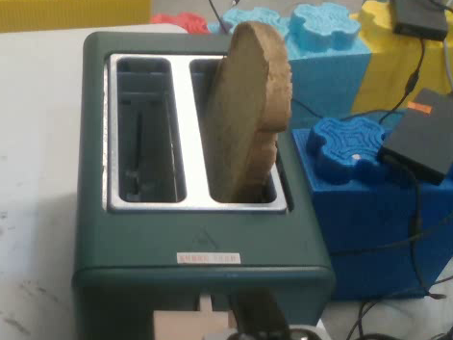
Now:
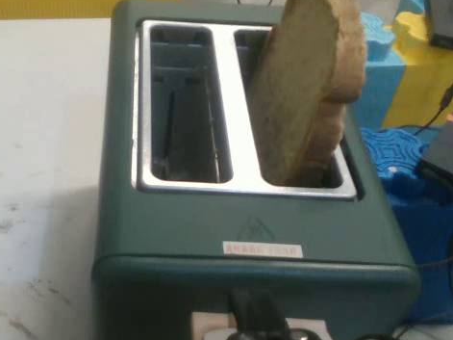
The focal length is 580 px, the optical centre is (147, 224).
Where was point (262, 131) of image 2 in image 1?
[215, 149]
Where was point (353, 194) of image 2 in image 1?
[284, 207]
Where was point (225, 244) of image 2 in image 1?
[178, 255]
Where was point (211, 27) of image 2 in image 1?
[169, 58]
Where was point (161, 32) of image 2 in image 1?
[126, 63]
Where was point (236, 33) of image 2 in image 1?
[191, 62]
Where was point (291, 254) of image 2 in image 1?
[232, 261]
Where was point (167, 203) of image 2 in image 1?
[132, 222]
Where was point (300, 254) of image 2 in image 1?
[238, 260]
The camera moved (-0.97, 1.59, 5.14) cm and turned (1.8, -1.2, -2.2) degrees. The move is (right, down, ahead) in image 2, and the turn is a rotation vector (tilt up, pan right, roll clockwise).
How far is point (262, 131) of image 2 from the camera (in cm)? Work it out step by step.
In image 1: (215, 149)
Lens distortion: small
Corrected for the turn = (215, 149) rotated by (-1.8, 1.2, 2.2) degrees = (230, 170)
Disparity in y = 170 - 131 = 39 px
Pixels from centre = 170 - 224 = -54 px
Depth = (focal length · move down - pixels from centre · move ahead) / disparity = (580 · 1.59 - (-54) · 5.14) / 39 = (922.2 - (-277.56)) / 39 = 1199.76 / 39 = 30.8 cm
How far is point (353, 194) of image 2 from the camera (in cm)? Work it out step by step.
In image 1: (284, 207)
Lens distortion: small
Corrected for the turn = (284, 207) rotated by (-1.8, 1.2, 2.2) degrees = (297, 231)
Disparity in x = 297 - 353 = -56 px
Pixels from centre = 297 - 147 = 150 px
Depth = (focal length · move right - pixels from centre · move ahead) / disparity = (580 · (-0.97) - 150 · 5.14) / (-56) = (-562.6 - 771) / (-56) = -1333.6 / (-56) = 23.8 cm
